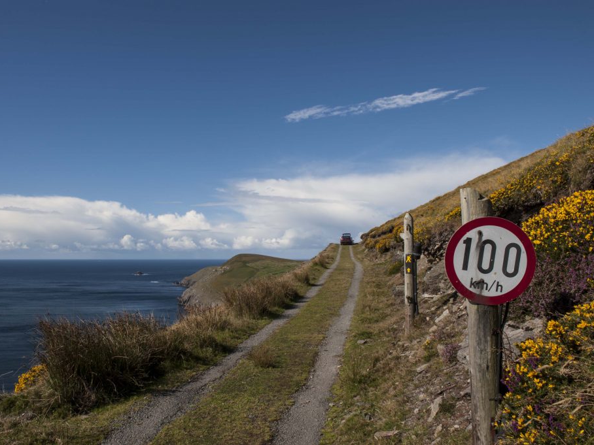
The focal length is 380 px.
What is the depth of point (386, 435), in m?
5.14
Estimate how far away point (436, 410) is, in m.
5.05
